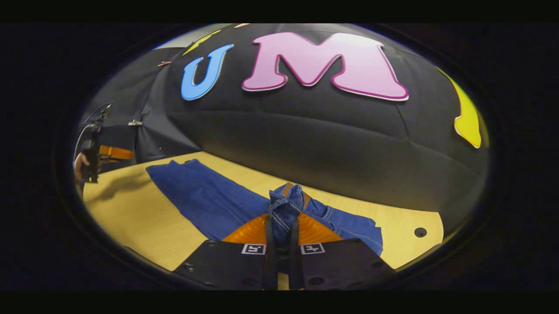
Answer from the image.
Query: Could you estimate how far the spot at pixel (311, 56) is from the camera? Reply in plain English.
Result: Its depth is about 23.1cm.
Query: checking depth order, the spot at pixel (322, 117) or the spot at pixel (167, 128) nearer the camera? Reply in plain English.
Result: Pretty sure it's the spot at pixel (322, 117).
Query: Out of the spot at pixel (354, 225) and the spot at pixel (190, 234), which is closer in? Reply in plain English.
Result: I'd say the spot at pixel (190, 234).
Query: Does the spot at pixel (309, 134) sit beyond the 50cm mark from the camera?
Result: Nope.
